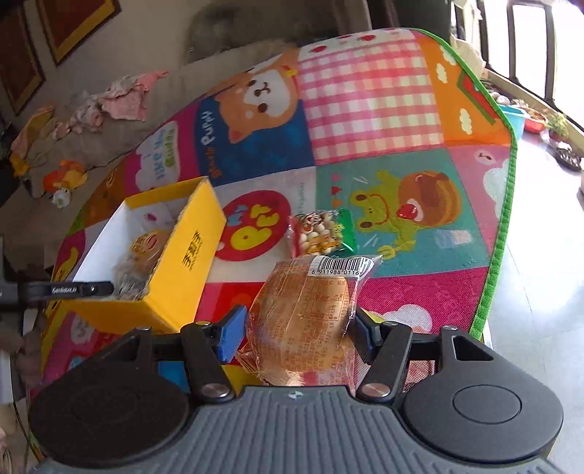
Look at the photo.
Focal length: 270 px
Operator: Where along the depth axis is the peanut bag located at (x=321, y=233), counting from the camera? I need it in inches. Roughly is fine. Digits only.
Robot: 12
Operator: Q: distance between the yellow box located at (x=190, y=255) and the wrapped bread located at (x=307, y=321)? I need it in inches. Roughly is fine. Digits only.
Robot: 8
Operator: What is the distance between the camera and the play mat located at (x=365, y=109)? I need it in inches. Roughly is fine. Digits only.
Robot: 14
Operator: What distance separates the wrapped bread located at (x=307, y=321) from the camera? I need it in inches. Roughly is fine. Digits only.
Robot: 5
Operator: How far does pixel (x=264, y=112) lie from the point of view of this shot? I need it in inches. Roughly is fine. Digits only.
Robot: 15
